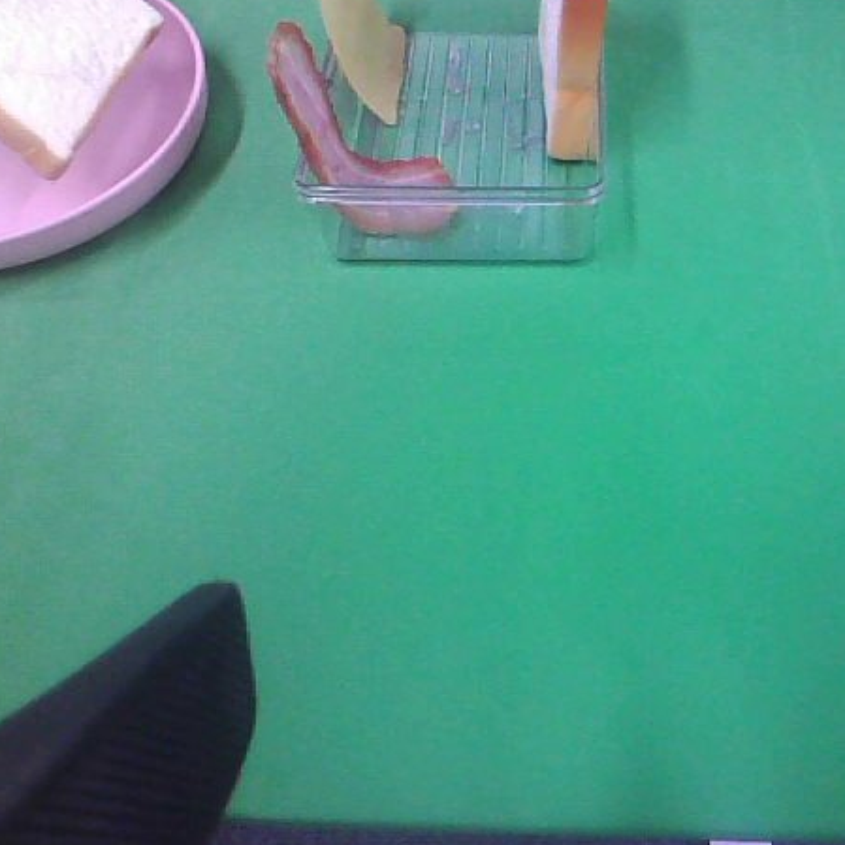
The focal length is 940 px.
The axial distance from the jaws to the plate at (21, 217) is 34.9 cm.
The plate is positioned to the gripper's left.
